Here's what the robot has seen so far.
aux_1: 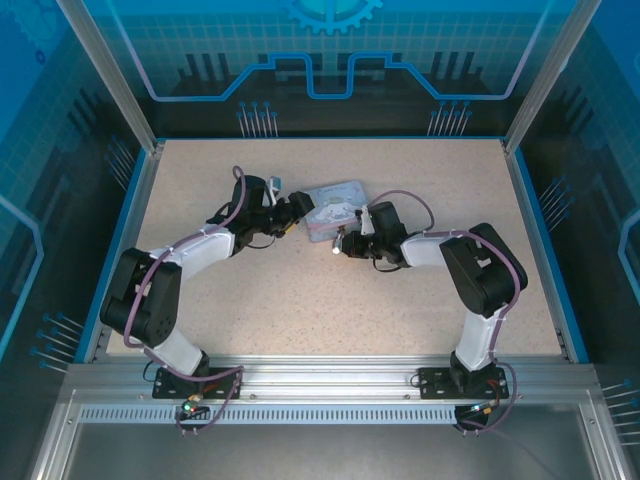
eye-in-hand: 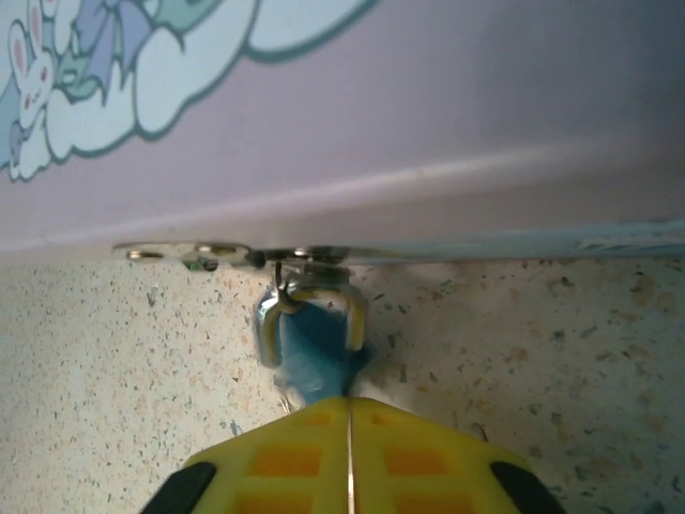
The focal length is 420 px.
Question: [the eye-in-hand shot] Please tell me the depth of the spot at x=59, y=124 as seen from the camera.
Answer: 5.3 cm

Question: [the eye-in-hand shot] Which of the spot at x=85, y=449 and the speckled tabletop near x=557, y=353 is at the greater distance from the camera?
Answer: the spot at x=85, y=449

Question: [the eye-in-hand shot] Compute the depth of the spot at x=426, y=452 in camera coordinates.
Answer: 7.2 cm

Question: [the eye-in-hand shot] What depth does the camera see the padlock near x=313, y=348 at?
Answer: 9.9 cm

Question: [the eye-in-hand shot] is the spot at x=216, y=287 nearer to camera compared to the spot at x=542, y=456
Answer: no

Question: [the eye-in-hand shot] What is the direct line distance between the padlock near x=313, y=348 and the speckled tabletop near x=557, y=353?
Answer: 5.2 cm

